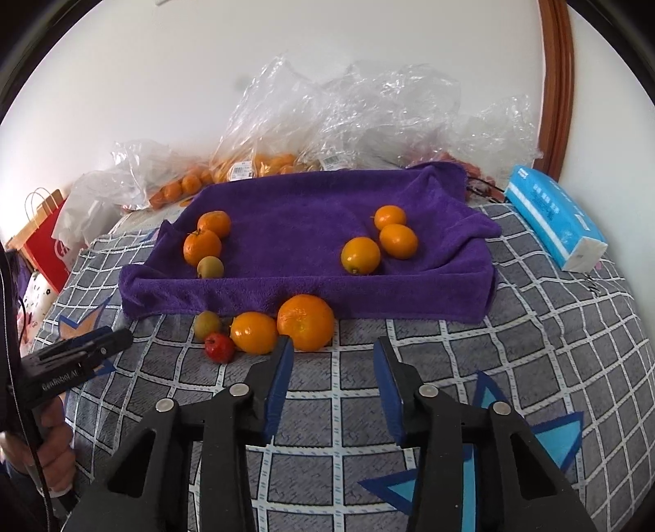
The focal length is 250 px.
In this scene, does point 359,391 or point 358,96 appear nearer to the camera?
point 359,391

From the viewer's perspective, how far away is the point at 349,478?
0.110 metres

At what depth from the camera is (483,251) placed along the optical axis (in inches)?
7.36

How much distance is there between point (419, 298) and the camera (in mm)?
177

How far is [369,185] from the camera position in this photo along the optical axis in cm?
31.8

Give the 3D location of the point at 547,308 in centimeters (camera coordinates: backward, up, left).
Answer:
(-16.8, -2.7, -19.8)

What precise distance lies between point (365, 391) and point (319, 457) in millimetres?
53

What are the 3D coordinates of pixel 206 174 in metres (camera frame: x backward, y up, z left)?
(-0.416, 0.203, 0.244)

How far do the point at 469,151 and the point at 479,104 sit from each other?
14.0 centimetres

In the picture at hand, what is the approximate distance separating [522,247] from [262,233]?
303 millimetres

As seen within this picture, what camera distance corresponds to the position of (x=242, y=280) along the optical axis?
18.1 centimetres

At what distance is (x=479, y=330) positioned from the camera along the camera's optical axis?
0.173 metres

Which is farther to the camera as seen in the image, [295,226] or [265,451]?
[295,226]

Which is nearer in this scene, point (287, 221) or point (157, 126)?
point (287, 221)

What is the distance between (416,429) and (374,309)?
0.411 ft

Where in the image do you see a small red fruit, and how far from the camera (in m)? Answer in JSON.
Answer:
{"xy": [220, 347], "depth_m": 0.165}

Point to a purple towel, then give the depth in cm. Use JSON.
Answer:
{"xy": [303, 213], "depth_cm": 30.3}

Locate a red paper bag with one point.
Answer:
(45, 242)

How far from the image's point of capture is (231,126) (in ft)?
1.167

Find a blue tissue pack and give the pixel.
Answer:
(553, 217)

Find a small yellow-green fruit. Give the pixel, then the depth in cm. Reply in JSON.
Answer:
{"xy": [210, 267], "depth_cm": 21.5}

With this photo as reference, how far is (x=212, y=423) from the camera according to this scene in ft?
0.192
